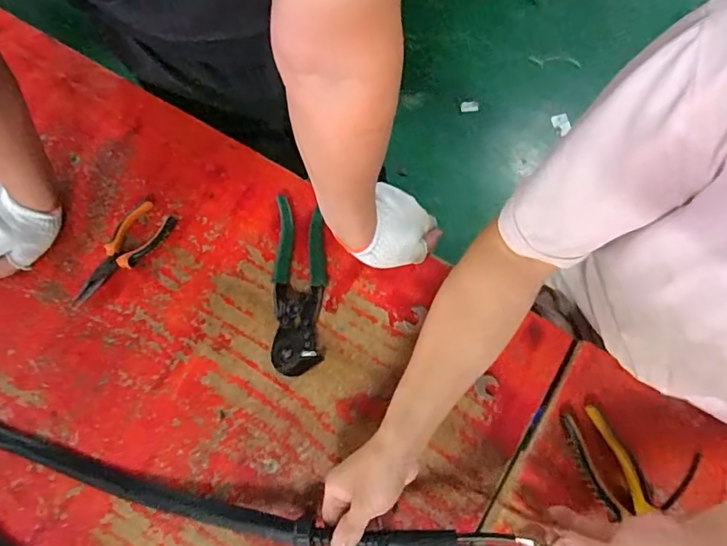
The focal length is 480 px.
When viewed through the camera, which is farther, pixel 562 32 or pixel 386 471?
pixel 562 32

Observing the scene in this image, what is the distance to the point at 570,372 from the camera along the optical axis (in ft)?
1.91

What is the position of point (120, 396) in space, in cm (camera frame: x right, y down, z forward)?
(-29.3, 14.8, 55.6)

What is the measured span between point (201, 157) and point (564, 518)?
0.61 metres

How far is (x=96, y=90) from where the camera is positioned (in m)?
0.65

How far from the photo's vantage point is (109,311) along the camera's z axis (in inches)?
22.64

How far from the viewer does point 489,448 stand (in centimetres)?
56.0

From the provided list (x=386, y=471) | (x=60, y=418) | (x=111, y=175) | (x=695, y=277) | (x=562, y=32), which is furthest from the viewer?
(x=562, y=32)

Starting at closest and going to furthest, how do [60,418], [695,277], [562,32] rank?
[695,277] → [60,418] → [562,32]

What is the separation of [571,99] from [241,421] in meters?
1.53

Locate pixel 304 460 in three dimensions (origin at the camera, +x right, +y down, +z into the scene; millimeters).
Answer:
(-69, 217, 552)

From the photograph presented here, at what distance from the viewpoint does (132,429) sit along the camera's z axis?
21.41 inches

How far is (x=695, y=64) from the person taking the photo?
0.33m

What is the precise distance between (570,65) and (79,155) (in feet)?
5.13

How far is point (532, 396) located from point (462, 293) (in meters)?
0.17

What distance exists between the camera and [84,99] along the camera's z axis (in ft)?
2.13

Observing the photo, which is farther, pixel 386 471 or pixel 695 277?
pixel 386 471

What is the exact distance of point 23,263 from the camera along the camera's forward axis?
1.866 feet

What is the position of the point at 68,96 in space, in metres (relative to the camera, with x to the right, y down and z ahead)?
(-0.416, -0.249, 0.646)

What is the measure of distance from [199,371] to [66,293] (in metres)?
0.20

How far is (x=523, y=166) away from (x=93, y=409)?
1.34 m

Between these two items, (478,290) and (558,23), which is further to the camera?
(558,23)

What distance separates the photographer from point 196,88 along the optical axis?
652mm
